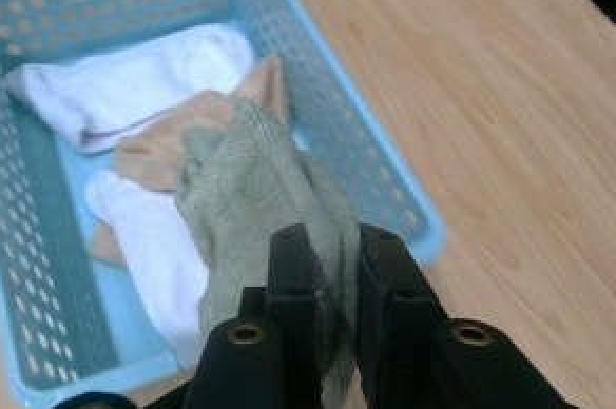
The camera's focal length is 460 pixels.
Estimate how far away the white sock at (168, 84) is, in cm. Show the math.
Physical size ≈ 16.2 cm
Edge pixels: (37, 113), (252, 66)
Size in pixels = √((252 - 37)² + (113 - 66)²) = 220 px
Distance from the camera = focal length × physical size / size in pixels = 460 × 16.2 / 220 = 33.9 cm
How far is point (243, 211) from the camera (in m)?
0.124
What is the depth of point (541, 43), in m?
0.427
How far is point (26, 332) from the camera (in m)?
0.210
